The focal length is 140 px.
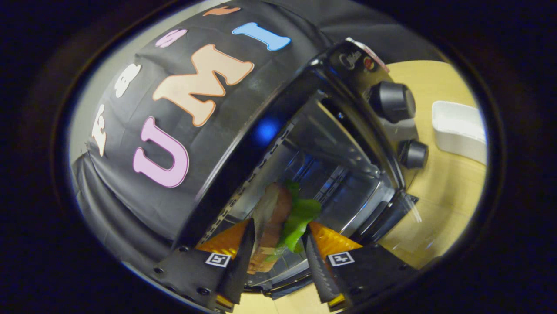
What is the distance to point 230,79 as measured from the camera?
41.0cm

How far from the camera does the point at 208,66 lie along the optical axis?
0.371 meters

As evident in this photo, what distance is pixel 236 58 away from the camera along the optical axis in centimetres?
40.3

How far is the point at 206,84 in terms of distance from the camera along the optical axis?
1.249 ft
